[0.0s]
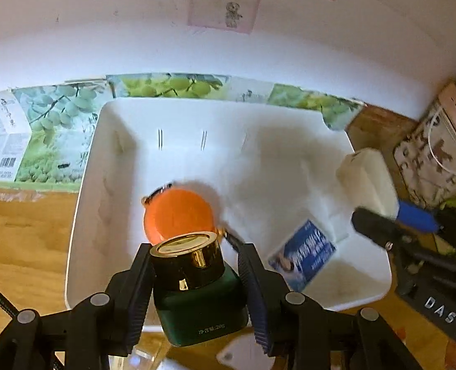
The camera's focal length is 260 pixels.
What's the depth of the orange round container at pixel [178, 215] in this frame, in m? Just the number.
0.255

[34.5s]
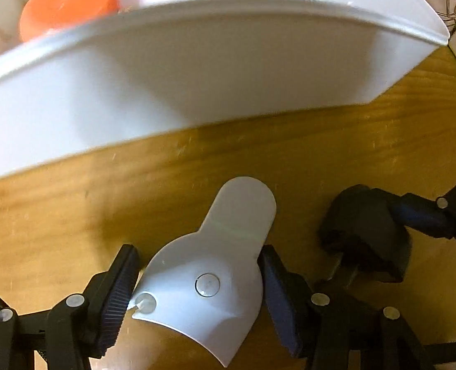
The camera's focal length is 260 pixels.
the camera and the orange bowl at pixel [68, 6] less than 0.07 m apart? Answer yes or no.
no

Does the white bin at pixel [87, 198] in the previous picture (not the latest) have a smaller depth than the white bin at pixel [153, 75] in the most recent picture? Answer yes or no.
no

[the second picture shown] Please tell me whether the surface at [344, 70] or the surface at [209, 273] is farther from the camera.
surface at [344, 70]

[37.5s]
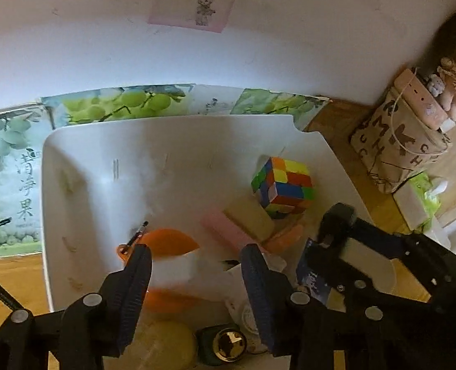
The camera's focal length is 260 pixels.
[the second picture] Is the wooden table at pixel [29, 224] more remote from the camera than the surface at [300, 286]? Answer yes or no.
yes

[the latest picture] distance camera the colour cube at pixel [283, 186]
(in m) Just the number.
0.282

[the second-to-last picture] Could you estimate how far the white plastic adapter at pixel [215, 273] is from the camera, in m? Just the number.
0.099

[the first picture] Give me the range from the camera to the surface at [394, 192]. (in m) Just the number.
0.165

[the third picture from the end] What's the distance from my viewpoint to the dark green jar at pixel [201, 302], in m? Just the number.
0.094

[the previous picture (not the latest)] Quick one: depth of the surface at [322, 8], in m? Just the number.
0.072

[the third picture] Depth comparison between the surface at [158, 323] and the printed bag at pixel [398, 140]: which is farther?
printed bag at pixel [398, 140]

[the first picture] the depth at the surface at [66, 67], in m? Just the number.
0.242

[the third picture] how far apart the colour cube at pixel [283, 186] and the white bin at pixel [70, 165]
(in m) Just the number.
0.228

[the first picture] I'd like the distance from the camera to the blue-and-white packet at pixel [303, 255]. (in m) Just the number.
0.272

